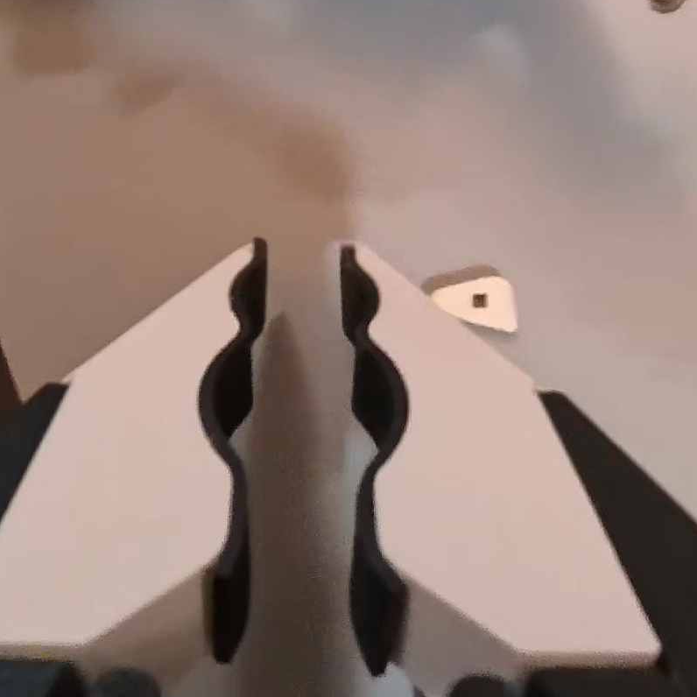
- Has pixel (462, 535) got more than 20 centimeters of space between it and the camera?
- No
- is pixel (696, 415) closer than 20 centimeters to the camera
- Yes
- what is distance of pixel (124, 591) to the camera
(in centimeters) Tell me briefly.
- The estimated depth of pixel (124, 591) from the camera is 6.8 centimeters.
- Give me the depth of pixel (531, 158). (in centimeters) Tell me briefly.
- The estimated depth of pixel (531, 158) from the camera is 15.7 centimeters.
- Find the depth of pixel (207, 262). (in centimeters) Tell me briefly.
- The camera is separated from pixel (207, 262) by 17.0 centimeters.
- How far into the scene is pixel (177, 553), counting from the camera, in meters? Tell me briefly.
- Pixel (177, 553) is at a depth of 0.072 meters.
